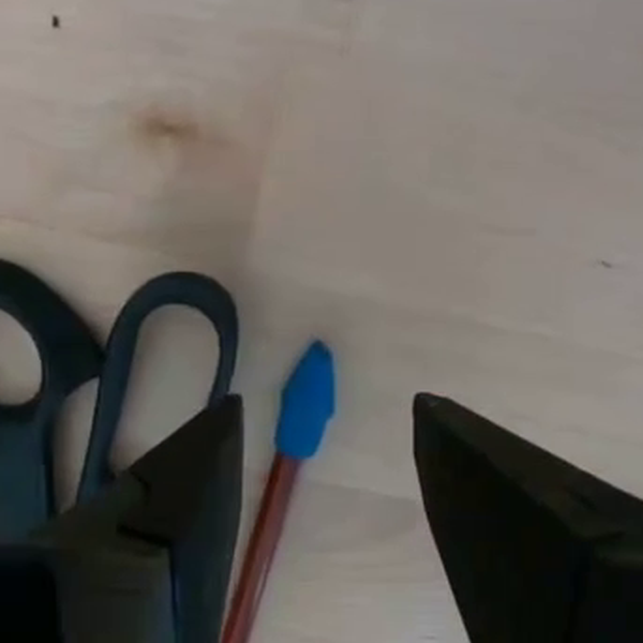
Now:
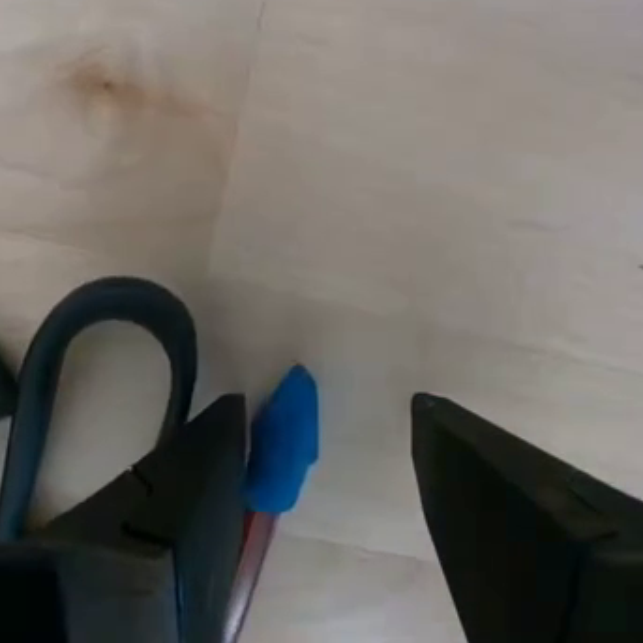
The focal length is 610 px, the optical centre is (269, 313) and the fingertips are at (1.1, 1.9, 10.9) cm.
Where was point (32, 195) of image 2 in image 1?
[115, 211]
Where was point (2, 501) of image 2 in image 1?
[92, 441]
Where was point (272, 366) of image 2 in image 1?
[299, 341]
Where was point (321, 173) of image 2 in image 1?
[333, 193]
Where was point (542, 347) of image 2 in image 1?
[516, 328]
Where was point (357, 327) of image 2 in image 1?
[365, 311]
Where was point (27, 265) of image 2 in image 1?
[112, 263]
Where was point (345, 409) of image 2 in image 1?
[358, 378]
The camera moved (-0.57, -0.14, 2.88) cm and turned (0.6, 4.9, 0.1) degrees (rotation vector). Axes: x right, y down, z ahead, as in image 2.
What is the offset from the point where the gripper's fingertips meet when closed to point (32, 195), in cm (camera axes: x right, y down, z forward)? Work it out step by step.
In image 1: (115, 211)
Lens distortion: small
With the camera's turn undone = (115, 211) rotated by (-0.6, -4.9, -0.1) degrees = (58, 215)
Shift in x = 58 − 32 = 26 px
Pixels from centre = 58 − 269 = -211 px
Depth = (focal length × move right − pixels from centre × move ahead) / shift = (610 × (-0.57) − (-211) × 2.88) / 26 = (-347.7 − (-607.68)) / 26 = 259.98 / 26 = 10.0 cm
Right of the camera = (x − centre x) × depth / focal length = (32 − 269) × 10.0 / 610 = -3.9 cm
Down from the camera = (y − centre y) × depth / focal length = (195 − 313) × 10.0 / 610 = -1.9 cm
From the fingertips = (right, down, depth) − fingertips = (-3.9, -1.9, 10.0) − (1.1, 1.9, 10.9) = (-5.0, -3.8, -0.9) cm
Would the fingertips close on that exact spot? no
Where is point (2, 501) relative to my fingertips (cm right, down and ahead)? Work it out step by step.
In image 1: (92, 441)
Lens distortion: small
With the camera's turn undone = (92, 441) rotated by (-0.6, -4.9, -0.1) degrees = (34, 452)
Shift in y = 452 − 501 = -49 px
Pixels from centre = 452 − 313 = 139 px
Depth = (focal length × move down − pixels from centre × move ahead) / shift = (610 × (-0.14) − 139 × 2.88) / (-49) = (-85.4 − 400.32) / (-49) = -485.72 / (-49) = 9.9 cm
Right of the camera = (x − centre x) × depth / focal length = (2 − 269) × 9.9 / 610 = -4.3 cm
Down from the camera = (y − centre y) × depth / focal length = (501 − 313) × 9.9 / 610 = 3.1 cm
From the fingertips = (right, down, depth) − fingertips = (-4.3, 3.1, 9.9) − (1.1, 1.9, 10.9) = (-5.4, 1.2, -1.0) cm
Would the fingertips close on that exact spot? no
